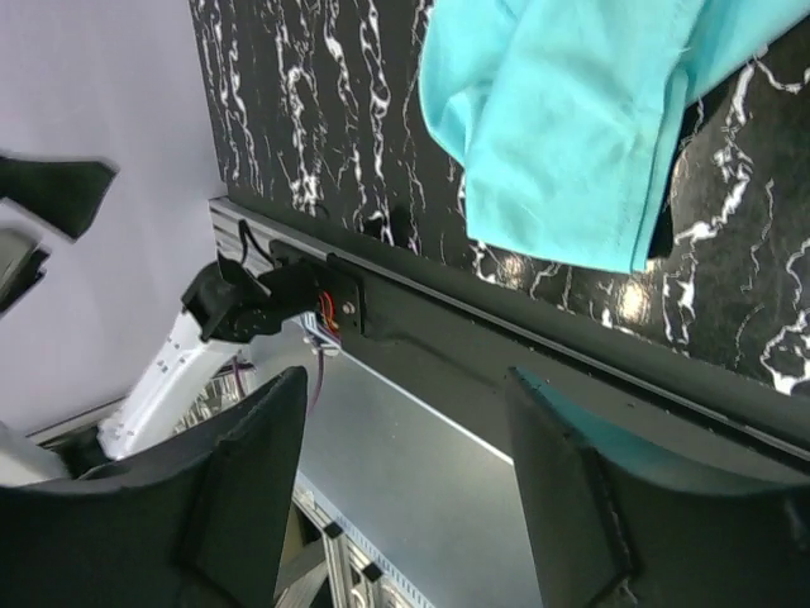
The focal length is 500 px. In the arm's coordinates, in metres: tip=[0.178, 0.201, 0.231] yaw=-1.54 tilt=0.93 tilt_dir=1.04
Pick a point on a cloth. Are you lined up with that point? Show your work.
Cloth: pixel (554, 98)
Where the gripper would land, going straight down: (695, 234)
Gap right in the image ≈ -0.071 m
Gap up in the image ≈ 0.071 m
Image right, in the arm's axes = (cos(yaw), sin(yaw)) = (cos(-1.54), sin(-1.54)) = (0.031, -1.000)
Image up, in the arm's axes = (-sin(yaw), cos(yaw)) = (1.000, 0.031)
Move = gap right × image right + gap up × image up = -0.071 × (0.031, -1.000) + 0.071 × (1.000, 0.031) = (0.069, 0.073) m
New position = tip + move = (0.178, 0.201) + (0.069, 0.073) = (0.247, 0.274) m
Length of the move = √(0.069² + 0.073²) = 0.100 m
Lined up (within 0.02 m)? 0.100 ≥ 0.02, so no
